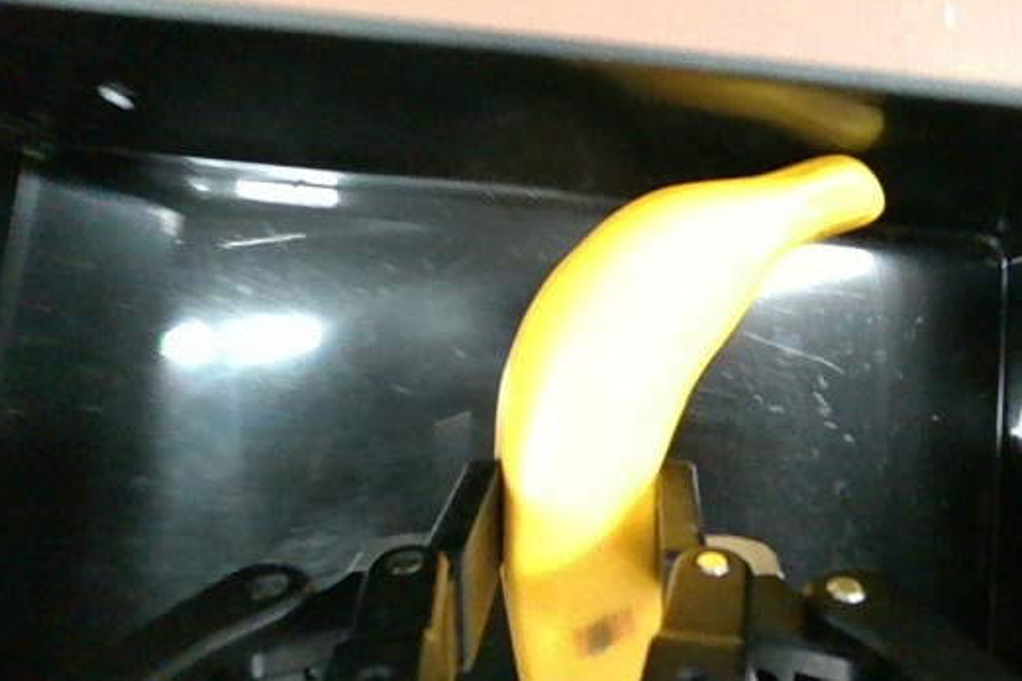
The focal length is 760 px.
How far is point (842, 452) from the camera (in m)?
0.23
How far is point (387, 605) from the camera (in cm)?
10.6
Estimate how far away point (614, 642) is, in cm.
14.6
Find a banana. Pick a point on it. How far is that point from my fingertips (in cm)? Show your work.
Where the fingertips would meet: at (578, 533), depth ~ 16.4 cm
Banana: at (630, 316), depth ~ 15.1 cm
Forward = object depth - fingertip depth = 15.1 - 16.4 = -1.3 cm
Right of the fingertips ~ 1.1 cm
Down from the fingertips ~ -4.8 cm
Distance = sqrt(forward**2 + right**2 + down**2) = sqrt((-1.3)**2 + 1.1**2 + (-4.8)**2) = 5.1 cm
